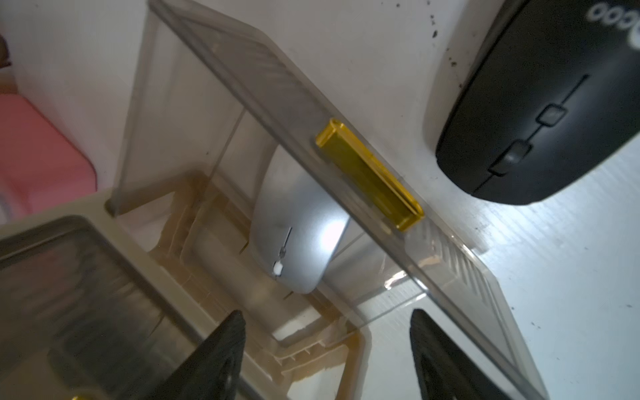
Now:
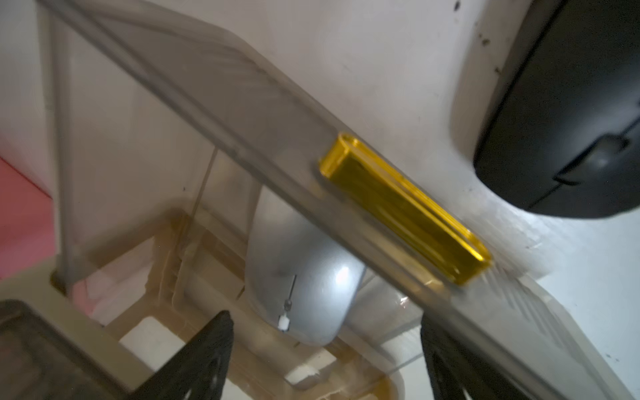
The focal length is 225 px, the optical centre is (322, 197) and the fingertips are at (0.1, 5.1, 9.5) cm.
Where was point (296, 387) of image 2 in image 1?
[281, 343]
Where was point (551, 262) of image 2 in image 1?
[493, 242]
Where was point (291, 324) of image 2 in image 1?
[283, 269]
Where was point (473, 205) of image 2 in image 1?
[438, 191]
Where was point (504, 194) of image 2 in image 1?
[457, 181]
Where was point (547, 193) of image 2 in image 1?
[484, 181]
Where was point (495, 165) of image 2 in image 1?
[449, 157]
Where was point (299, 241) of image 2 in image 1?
[296, 199]
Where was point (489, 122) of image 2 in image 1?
[447, 124]
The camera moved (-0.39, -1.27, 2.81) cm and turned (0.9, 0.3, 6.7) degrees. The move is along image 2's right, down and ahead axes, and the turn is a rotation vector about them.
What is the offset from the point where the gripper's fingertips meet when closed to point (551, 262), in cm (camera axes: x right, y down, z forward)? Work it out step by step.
Same point in image 1: (493, 242)
Lens distortion: small
Without the rotation = (493, 242) rotated by (-0.9, -0.3, -6.7) degrees = (496, 225)
Parallax in x = 496 − 551 = -55 px
Pixels from centre = 496 − 322 = 174 px
Depth = (focal length × move right − pixels from centre × move ahead) / parallax = (225 × (-0.39) − 174 × 2.81) / (-55) = (-87.75 − 488.94) / (-55) = -576.69 / (-55) = 10.5 cm
Right of the camera = (x − centre x) × depth / focal length = (551 − 322) × 10.5 / 225 = 10.7 cm
Down from the camera = (y − centre y) × depth / focal length = (262 − 197) × 10.5 / 225 = 3.0 cm
Offset = (right, down, depth) − fingertips = (10.7, 3.0, 10.5) − (0.1, 5.1, 9.5) = (10.6, -2.1, 1.0) cm
Between the fingers? no
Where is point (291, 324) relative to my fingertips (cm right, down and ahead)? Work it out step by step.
Same point in image 1: (283, 269)
Lens distortion: small
Without the rotation = (283, 269) rotated by (-0.9, -0.3, -6.7) degrees = (291, 277)
Parallax in y = 277 − 324 = -47 px
Pixels from centre = 277 − 197 = 80 px
Depth = (focal length × move down − pixels from centre × move ahead) / parallax = (225 × (-1.27) − 80 × 2.81) / (-47) = (-285.75 − 224.8) / (-47) = -510.55 / (-47) = 10.9 cm
Right of the camera ≈ -1.5 cm
Down from the camera ≈ 5.7 cm
Offset = (right, down, depth) − fingertips = (-1.5, 5.7, 10.9) − (0.1, 5.1, 9.5) = (-1.6, 0.6, 1.4) cm
Between the fingers? maybe
